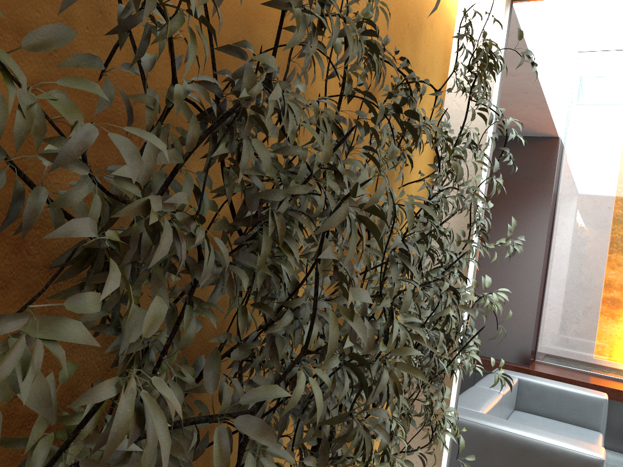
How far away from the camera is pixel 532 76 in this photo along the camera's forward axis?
3976 mm

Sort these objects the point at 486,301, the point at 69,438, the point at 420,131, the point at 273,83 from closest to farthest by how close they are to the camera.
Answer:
the point at 69,438 → the point at 273,83 → the point at 420,131 → the point at 486,301

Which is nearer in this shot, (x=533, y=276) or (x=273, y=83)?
(x=273, y=83)

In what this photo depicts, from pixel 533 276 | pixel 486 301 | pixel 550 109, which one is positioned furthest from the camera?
pixel 533 276

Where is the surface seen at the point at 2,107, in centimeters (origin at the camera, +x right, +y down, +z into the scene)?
(-35, -14, 62)

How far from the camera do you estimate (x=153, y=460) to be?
72 centimetres

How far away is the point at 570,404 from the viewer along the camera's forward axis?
4.44m

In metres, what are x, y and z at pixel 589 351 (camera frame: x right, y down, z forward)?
(2.94, 1.25, 5.70)

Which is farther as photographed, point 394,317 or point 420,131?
point 420,131

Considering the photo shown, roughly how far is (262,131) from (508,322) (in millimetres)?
5272

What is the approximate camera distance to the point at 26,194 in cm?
93

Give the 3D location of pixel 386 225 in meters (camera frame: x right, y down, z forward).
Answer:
(0.12, -0.01, 0.85)

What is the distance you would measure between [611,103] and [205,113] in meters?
5.99

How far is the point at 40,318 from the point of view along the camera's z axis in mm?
533

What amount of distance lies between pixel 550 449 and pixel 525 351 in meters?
2.78

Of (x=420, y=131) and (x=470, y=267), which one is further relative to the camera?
(x=470, y=267)

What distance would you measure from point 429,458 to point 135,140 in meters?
2.36

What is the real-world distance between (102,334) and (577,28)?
5.48 metres

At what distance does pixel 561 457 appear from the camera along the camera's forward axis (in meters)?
2.90

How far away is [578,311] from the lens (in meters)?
5.79

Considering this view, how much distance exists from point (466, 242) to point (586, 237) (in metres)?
4.03

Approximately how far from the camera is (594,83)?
5.89 metres

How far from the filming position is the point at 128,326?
60 centimetres
